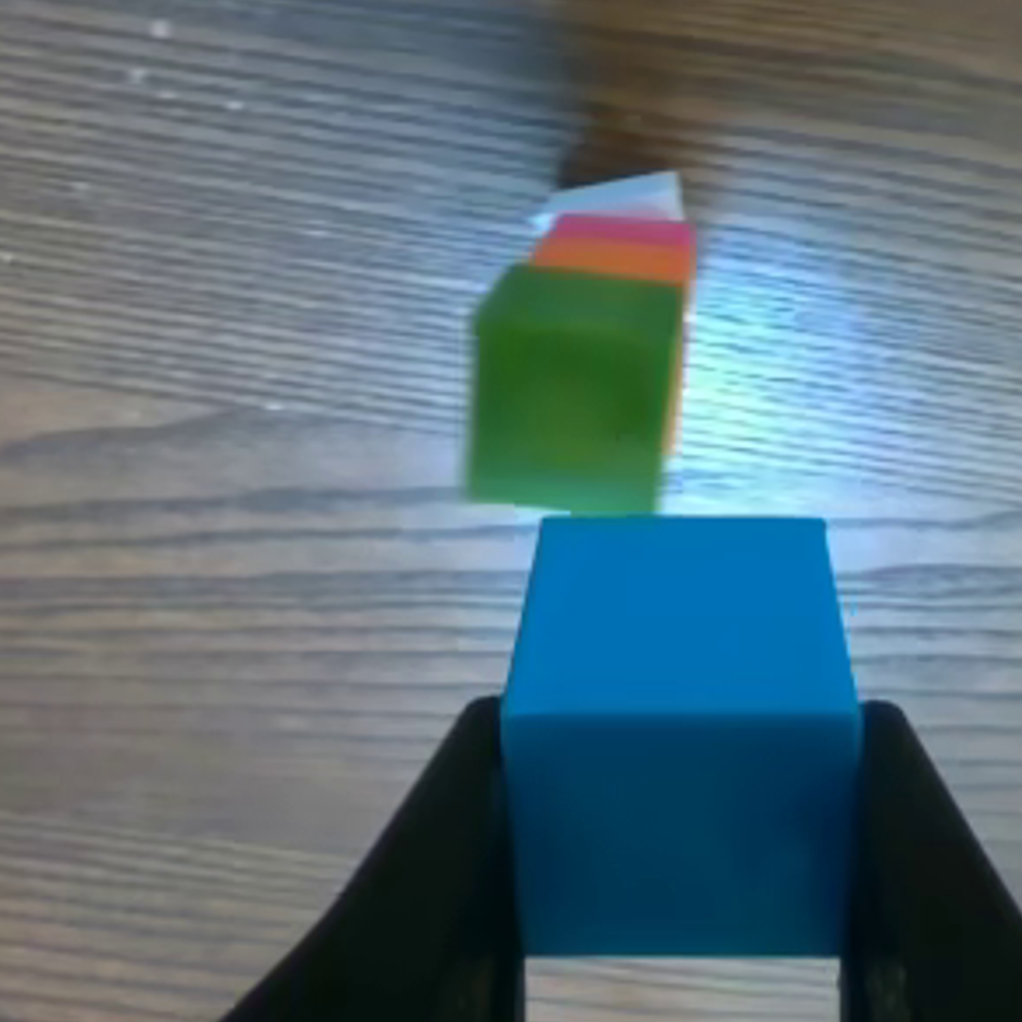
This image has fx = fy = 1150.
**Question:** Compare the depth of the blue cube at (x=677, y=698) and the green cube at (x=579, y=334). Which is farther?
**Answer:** The green cube.

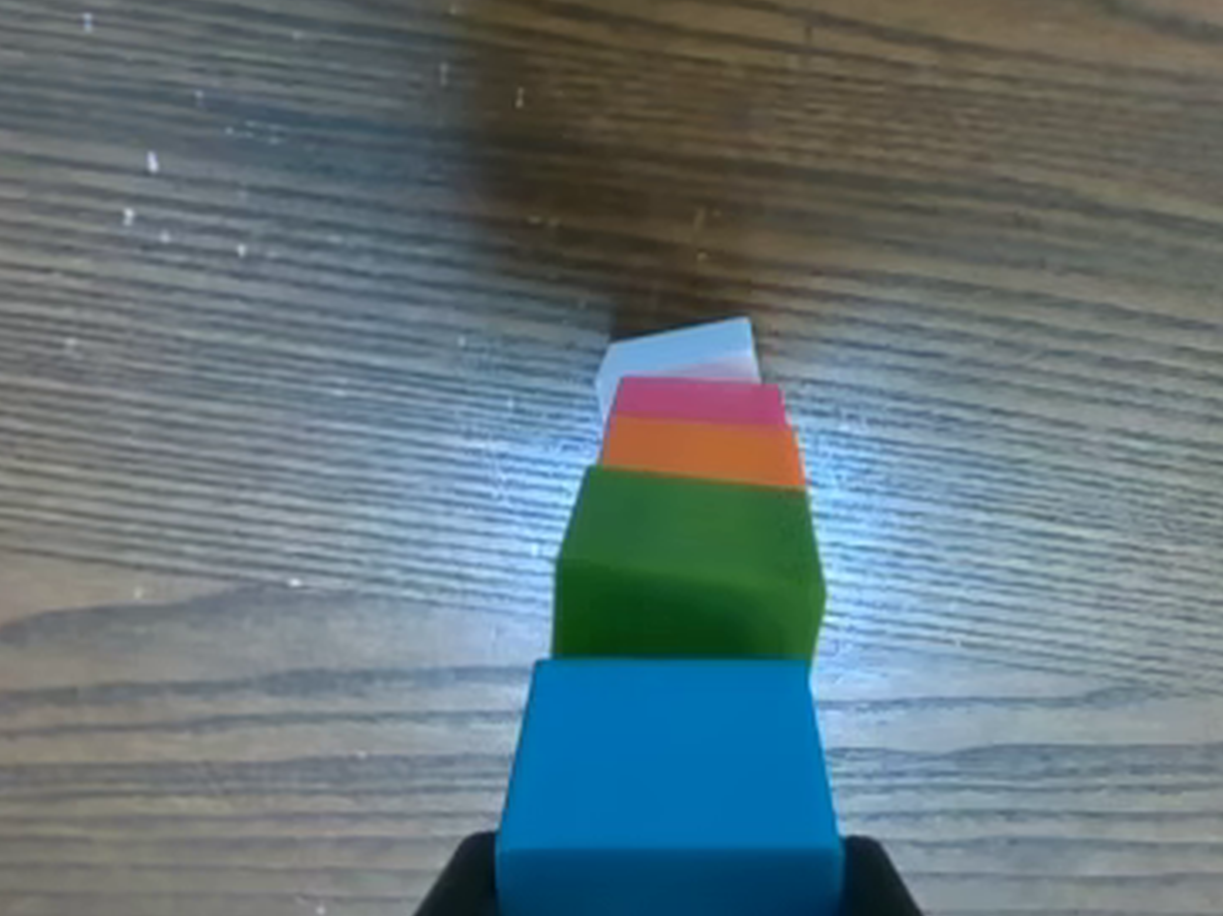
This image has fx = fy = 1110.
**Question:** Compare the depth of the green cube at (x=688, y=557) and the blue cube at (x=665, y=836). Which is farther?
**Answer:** The green cube.

